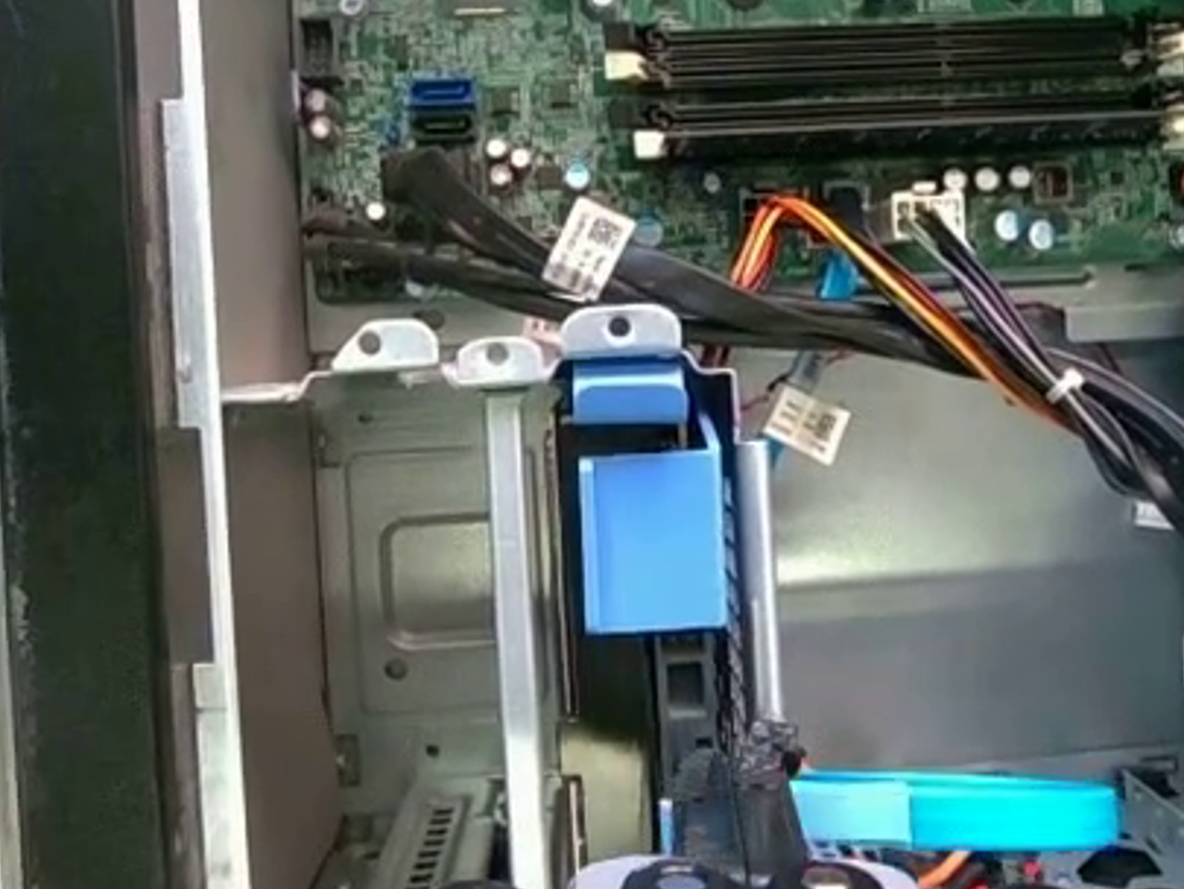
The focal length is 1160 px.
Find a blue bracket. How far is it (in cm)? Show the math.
Position in the image: (846, 805)
Edges: (954, 847), (957, 777)
Span in the image = sqrt((957 - 954)^2 + (847 - 777)^2) = 70 px
True span: about 1.1 cm
Depth = focal length * true span / span in the image = 1160 * 1.1 / 70 = 18.2 cm
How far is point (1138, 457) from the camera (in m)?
0.257
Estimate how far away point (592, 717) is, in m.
0.174
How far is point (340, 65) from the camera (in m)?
0.303
